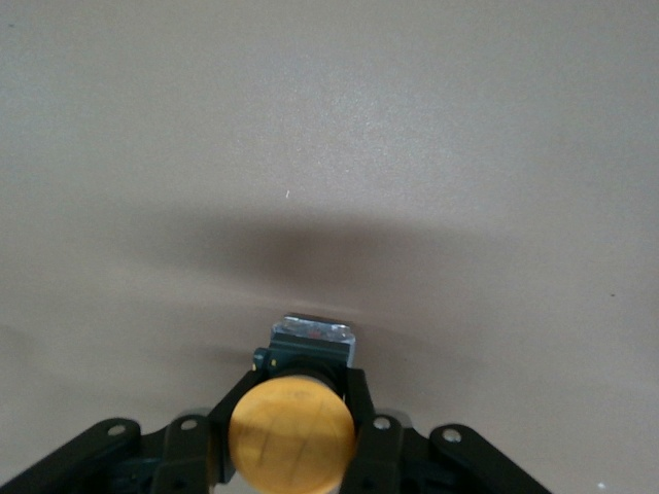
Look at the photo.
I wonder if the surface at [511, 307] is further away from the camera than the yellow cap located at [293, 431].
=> yes
